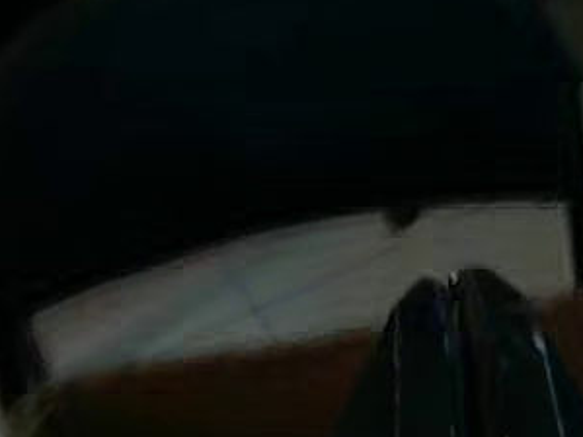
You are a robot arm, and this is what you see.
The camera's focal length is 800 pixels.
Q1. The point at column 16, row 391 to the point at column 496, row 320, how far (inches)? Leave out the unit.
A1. 19.1

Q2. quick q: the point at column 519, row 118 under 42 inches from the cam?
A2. yes

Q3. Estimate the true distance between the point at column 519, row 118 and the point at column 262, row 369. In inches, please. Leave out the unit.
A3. 9.3

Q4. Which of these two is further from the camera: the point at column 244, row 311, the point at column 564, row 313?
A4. point at column 244, row 311

